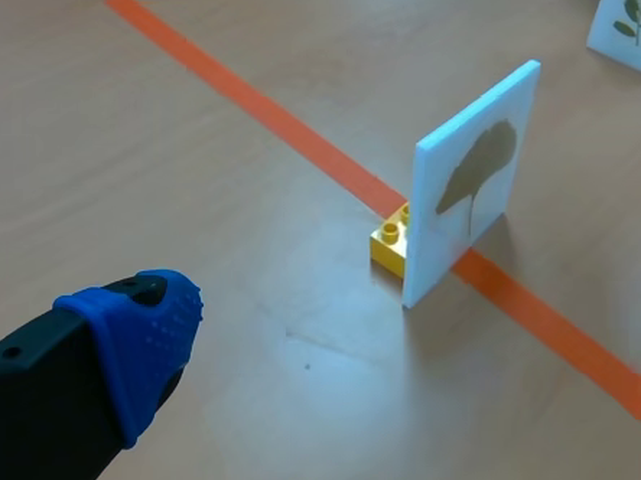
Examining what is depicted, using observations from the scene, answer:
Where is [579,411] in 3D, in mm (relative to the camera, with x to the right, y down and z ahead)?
(119, 79, 247)

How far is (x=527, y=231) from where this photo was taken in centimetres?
31.2

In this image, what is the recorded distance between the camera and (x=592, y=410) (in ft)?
0.809

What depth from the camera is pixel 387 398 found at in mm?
259

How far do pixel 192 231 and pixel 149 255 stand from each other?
2.7 cm

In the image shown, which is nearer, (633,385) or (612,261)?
(633,385)

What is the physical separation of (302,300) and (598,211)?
180mm

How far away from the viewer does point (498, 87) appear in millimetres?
243

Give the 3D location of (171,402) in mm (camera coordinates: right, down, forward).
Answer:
(-69, 76, 266)

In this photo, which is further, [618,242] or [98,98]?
[98,98]

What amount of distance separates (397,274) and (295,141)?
0.120m

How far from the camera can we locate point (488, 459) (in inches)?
9.37

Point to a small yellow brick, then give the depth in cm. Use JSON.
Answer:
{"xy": [390, 240], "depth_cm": 29.3}

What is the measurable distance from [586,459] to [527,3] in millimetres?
366

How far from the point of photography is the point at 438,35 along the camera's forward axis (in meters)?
0.430

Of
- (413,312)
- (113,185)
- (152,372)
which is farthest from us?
(113,185)

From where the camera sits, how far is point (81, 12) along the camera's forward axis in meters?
0.469

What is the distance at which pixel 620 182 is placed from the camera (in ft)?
1.085
